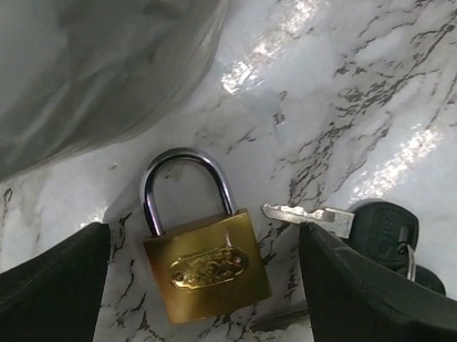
> Scanning the image like a line of Arabic text, which would you come to first, the key at pixel (335,220) or the brass padlock?
Options: the key | the brass padlock
the key
> If the camera photo were rotated 180 degrees, which side of the key at pixel (335,220) would the brass padlock appear on: left or right?
Options: left | right
right
